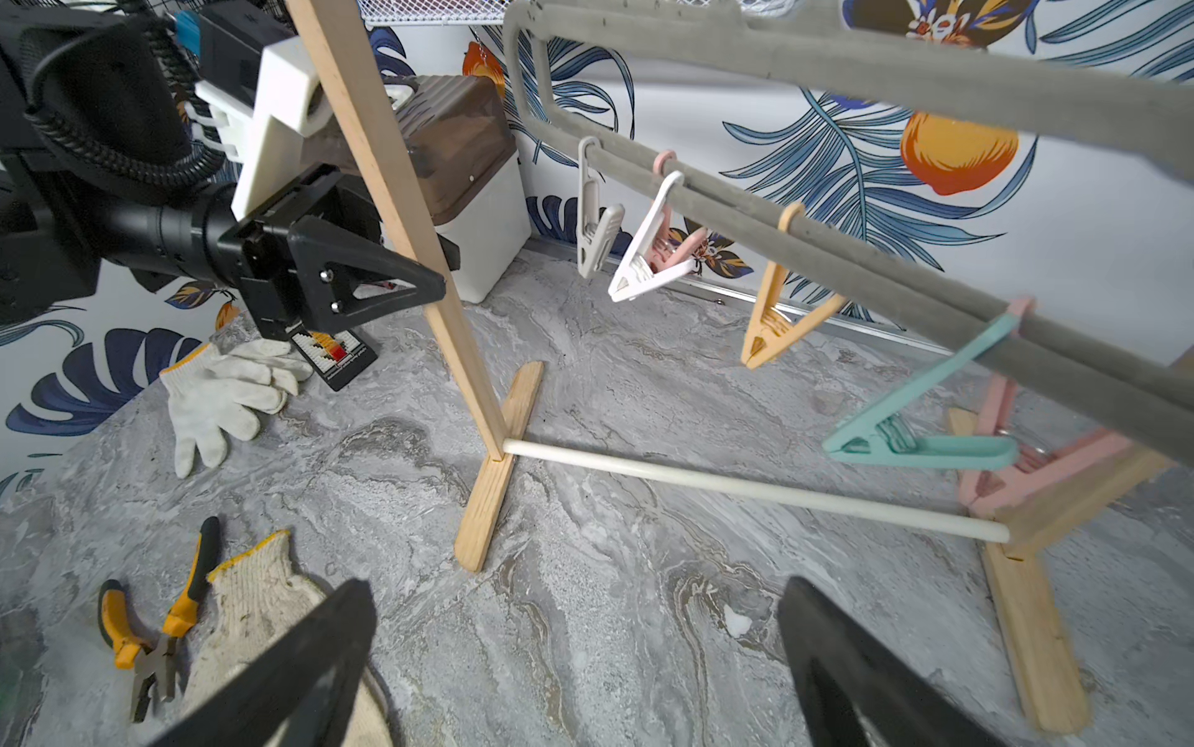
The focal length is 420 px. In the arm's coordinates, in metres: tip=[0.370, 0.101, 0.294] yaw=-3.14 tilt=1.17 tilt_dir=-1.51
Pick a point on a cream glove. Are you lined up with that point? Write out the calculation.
Cream glove: at (267, 597)
Where the gripper would land if lowered straight down: (627, 703)
Error right in the image ~ -0.332 m
Error up in the image ~ 0.072 m
Image right, in the arm's axes = (cos(yaw), sin(yaw)) = (cos(-3.14), sin(-3.14)) = (-1.000, -0.002)
Image up, in the arm's axes = (-sin(yaw), cos(yaw)) = (0.002, -1.000)
Move = error right * image right + error up * image up = -0.332 * (-1.000, -0.002) + 0.072 * (0.002, -1.000) = (0.332, -0.071) m
Target = tip + move = (0.370, 0.101) + (0.332, -0.071) = (0.702, 0.030) m
Length of the move = sqrt(0.332**2 + (-0.071)**2) = 0.340 m
Lined up (within 0.02 m)? 0.340 >= 0.02, so no
